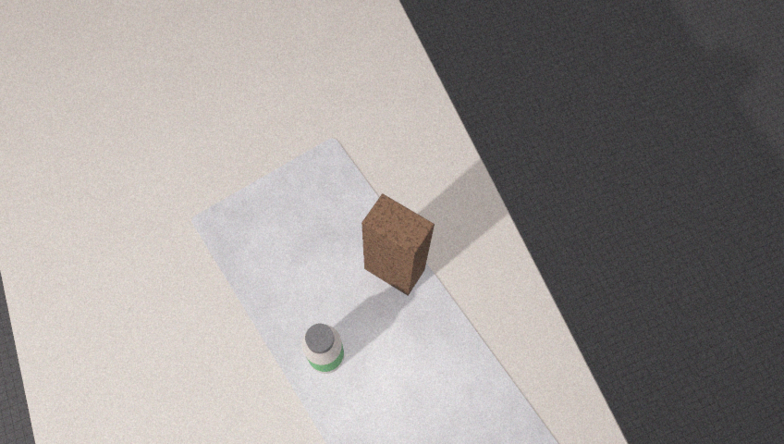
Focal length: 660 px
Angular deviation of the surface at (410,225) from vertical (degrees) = 90
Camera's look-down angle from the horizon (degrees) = 68
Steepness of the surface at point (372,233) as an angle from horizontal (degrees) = 89
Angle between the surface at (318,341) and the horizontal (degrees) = 0
